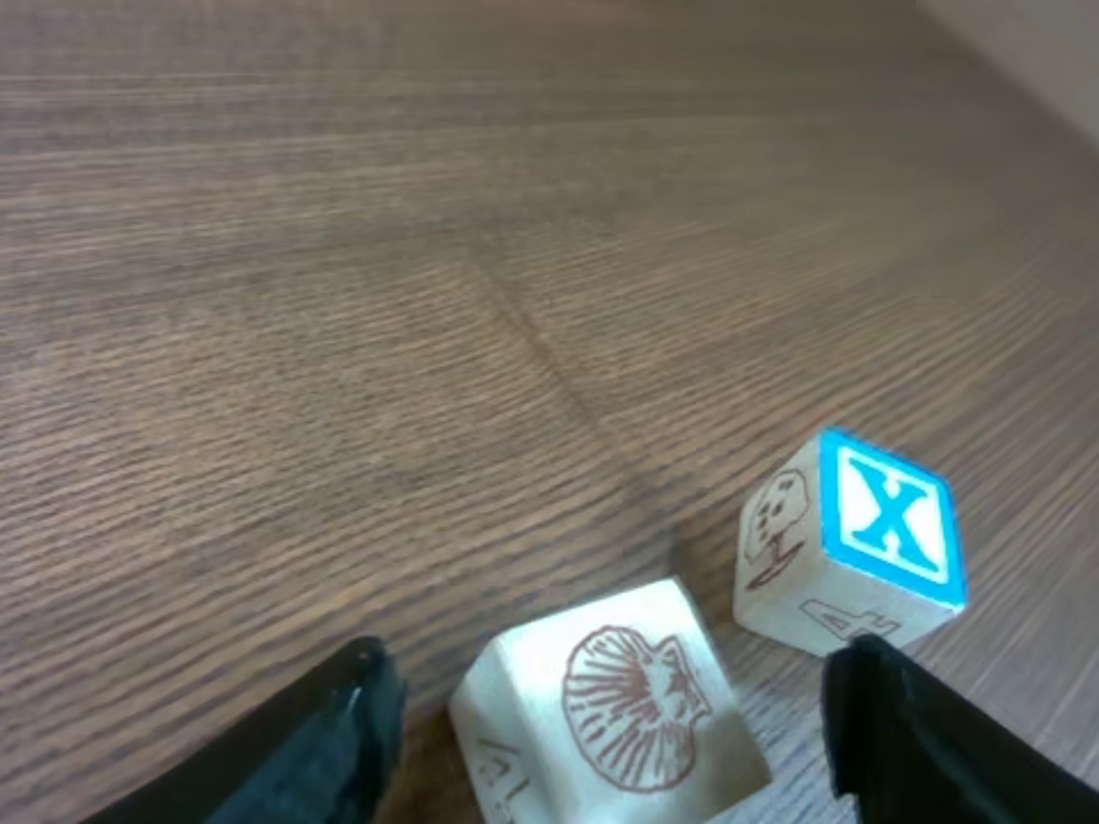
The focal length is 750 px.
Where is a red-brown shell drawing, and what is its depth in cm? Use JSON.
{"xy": [635, 706], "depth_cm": 9.4}
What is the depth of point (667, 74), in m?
0.283
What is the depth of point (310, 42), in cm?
20.4
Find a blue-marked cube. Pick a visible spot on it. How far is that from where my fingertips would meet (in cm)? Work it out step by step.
Where the fingertips would meet: pixel (616, 677), depth ≈ 9.5 cm
Blue-marked cube: pixel (848, 561), depth ≈ 12.4 cm
Ahead = object depth - fingertip depth = 12.4 - 9.5 = 2.9 cm
Right of the fingertips ≈ 3.8 cm
Down from the fingertips ≈ -0.9 cm
Distance = √(ahead² + right² + down²) = √(2.9² + 3.8² + (-0.9)²) = 4.9 cm
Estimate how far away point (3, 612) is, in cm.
9.9
